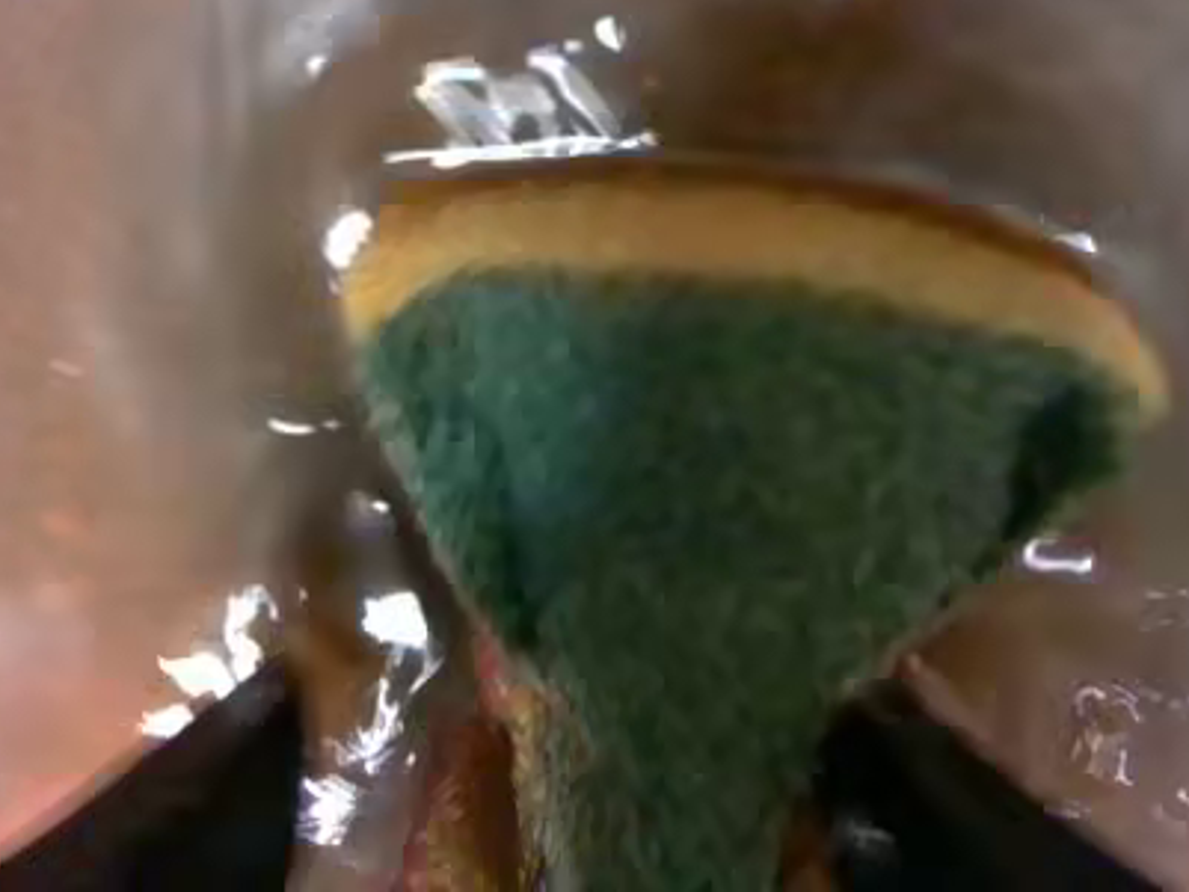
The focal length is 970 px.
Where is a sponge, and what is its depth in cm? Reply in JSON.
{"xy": [742, 392], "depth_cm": 6.7}
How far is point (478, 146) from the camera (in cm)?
7.6
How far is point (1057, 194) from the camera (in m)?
0.073
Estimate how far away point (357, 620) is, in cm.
9.2
